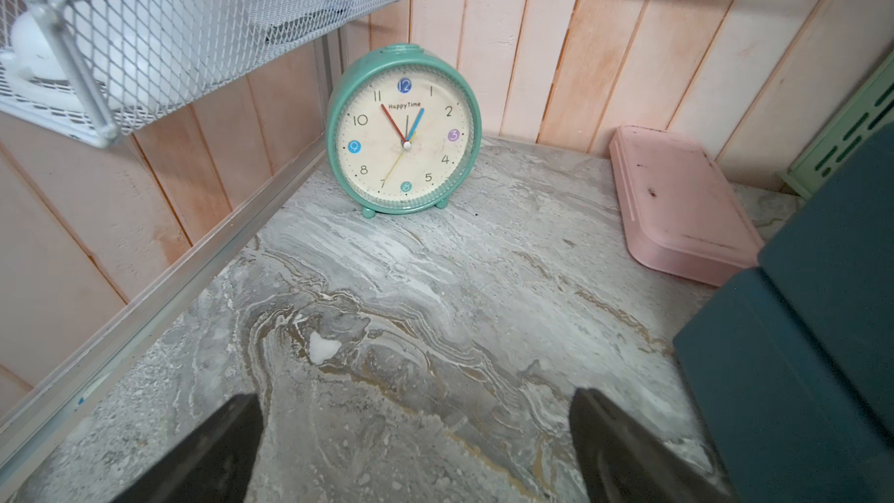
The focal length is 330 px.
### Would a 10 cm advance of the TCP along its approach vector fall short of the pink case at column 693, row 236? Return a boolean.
True

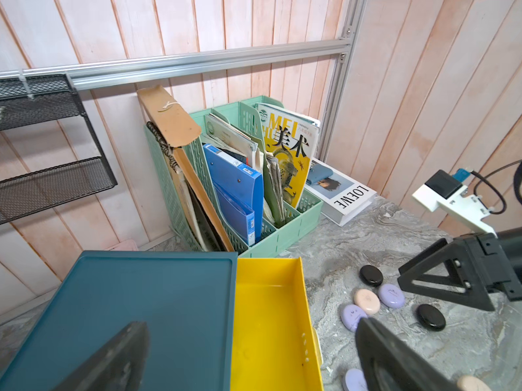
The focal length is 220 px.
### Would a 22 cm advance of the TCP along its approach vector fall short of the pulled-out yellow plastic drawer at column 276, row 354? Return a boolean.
False

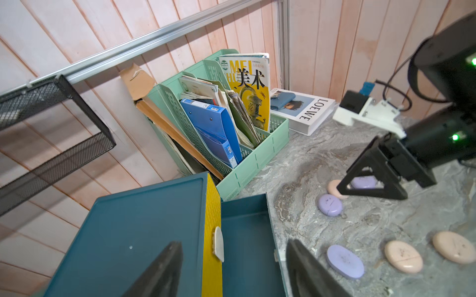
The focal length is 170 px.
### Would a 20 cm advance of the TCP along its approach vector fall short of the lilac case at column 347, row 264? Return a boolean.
False

